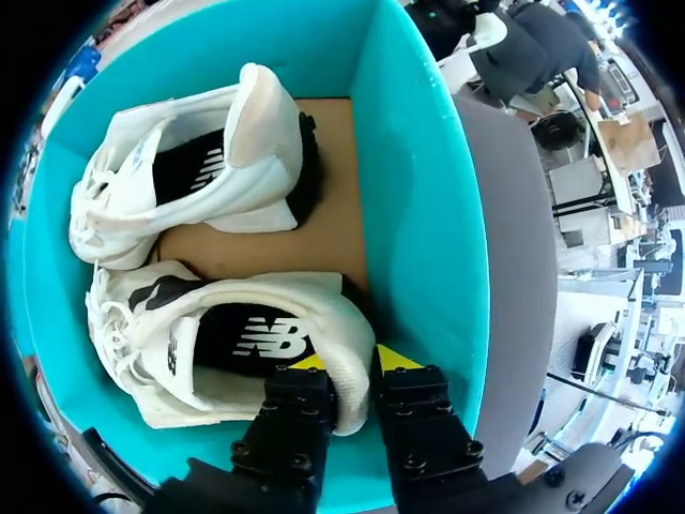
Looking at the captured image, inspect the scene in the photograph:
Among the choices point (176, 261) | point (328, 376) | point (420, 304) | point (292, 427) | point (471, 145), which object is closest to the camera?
point (292, 427)

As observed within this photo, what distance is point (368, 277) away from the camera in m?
0.196

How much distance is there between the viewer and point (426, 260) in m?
0.097

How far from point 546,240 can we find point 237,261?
1.310ft

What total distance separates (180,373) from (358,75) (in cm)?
24.6

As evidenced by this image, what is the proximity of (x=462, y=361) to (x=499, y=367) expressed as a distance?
0.240 metres

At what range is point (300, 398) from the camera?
0.070 m

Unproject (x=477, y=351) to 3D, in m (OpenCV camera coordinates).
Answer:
(0.043, 0.031, 0.068)

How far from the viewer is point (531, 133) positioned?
0.256 meters

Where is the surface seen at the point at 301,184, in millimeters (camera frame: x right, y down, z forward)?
(-41, -58, 155)

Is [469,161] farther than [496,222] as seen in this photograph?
No

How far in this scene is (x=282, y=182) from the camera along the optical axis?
4.70 inches

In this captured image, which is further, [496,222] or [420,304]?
[496,222]

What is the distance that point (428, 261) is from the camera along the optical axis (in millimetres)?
95

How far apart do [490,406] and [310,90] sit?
0.448 m

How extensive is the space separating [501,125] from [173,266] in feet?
1.445

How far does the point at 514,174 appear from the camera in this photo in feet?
0.789

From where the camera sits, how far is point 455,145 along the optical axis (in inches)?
2.56

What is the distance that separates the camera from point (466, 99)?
9.04 inches

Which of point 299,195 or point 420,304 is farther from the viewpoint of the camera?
point 299,195

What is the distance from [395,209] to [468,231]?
0.062 m

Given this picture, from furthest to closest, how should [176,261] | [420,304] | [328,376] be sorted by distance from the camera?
[176,261] → [420,304] → [328,376]

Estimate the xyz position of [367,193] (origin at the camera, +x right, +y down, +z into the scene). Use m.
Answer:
(0.008, -0.056, 0.175)
